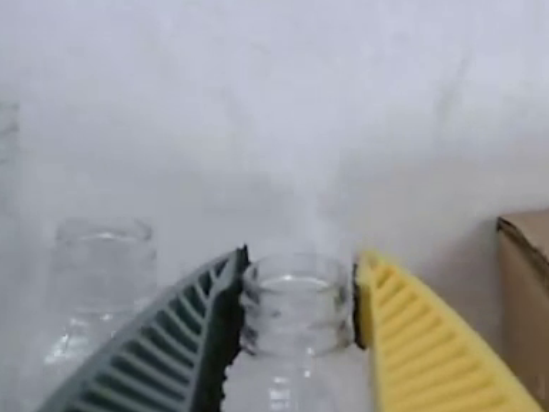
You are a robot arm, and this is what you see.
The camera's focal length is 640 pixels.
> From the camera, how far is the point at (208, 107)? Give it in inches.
Approximately 5.7 in
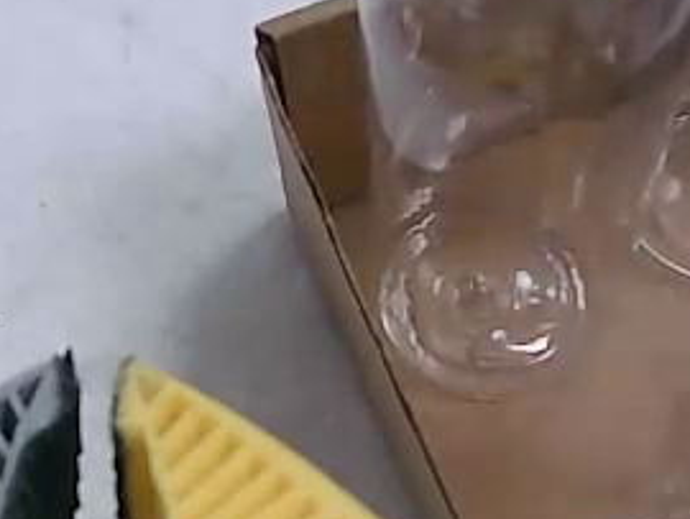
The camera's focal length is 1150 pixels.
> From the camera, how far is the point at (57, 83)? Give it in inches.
Approximately 12.0 in
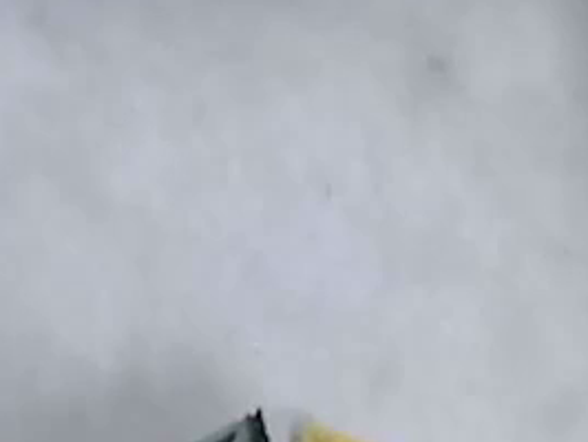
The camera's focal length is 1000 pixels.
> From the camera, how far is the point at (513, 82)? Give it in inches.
Approximately 6.7 in
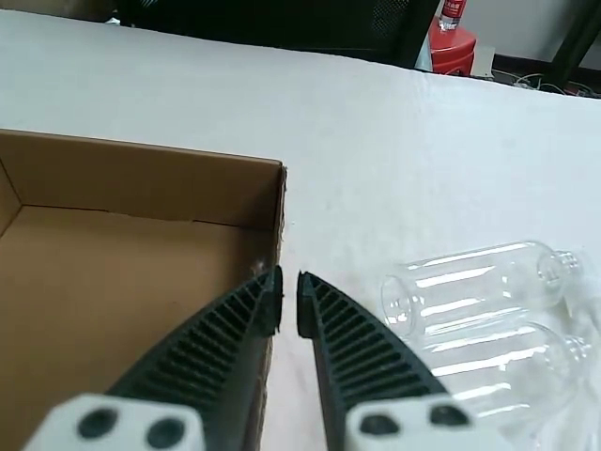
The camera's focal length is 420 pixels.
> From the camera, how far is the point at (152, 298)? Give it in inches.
Approximately 9.3 in
